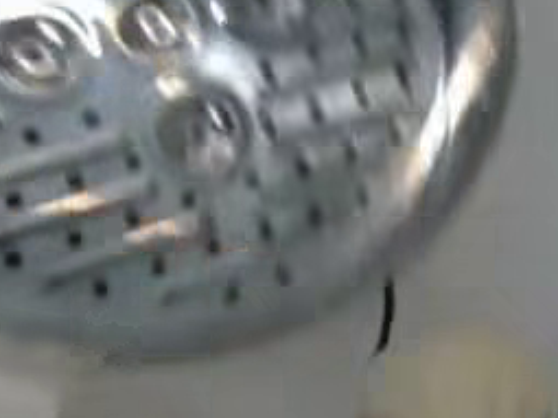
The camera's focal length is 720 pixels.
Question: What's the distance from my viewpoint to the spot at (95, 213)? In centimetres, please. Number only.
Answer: 33.0

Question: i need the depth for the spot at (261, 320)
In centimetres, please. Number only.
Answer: 32.7

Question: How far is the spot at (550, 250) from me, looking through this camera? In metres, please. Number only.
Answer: 0.504

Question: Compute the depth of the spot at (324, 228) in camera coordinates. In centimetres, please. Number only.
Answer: 33.6

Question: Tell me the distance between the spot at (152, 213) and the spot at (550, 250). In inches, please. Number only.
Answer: 12.0

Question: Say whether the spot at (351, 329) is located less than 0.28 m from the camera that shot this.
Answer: no

